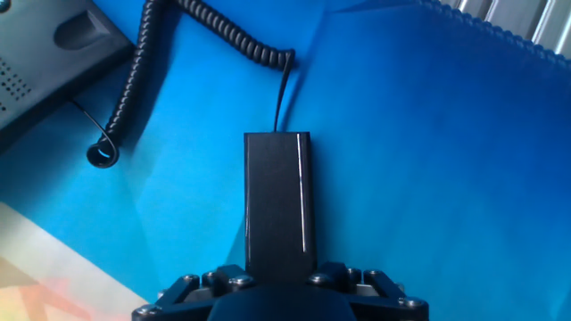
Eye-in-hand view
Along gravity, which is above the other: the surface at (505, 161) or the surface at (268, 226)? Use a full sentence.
Of the surface at (505, 161) and the surface at (268, 226), the surface at (268, 226) is higher.
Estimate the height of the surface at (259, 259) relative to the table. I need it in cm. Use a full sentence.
Measured up from the table, the surface at (259, 259) is at 3 centimetres.
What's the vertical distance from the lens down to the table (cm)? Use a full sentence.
The lens's height over the table is 28 centimetres.
